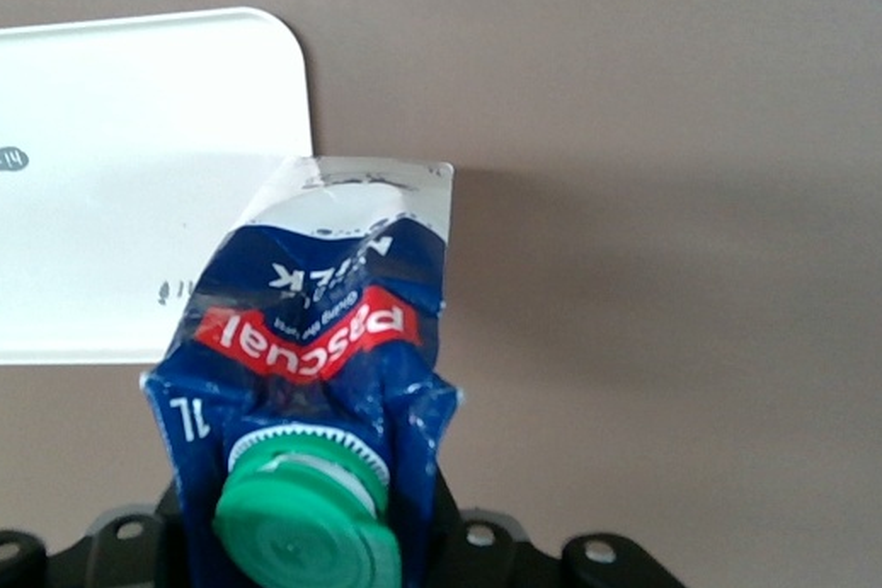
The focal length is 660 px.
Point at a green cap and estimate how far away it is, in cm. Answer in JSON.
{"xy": [298, 518], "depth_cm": 10.3}
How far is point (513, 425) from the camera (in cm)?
44.4
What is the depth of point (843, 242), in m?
0.385
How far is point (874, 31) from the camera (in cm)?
35.1
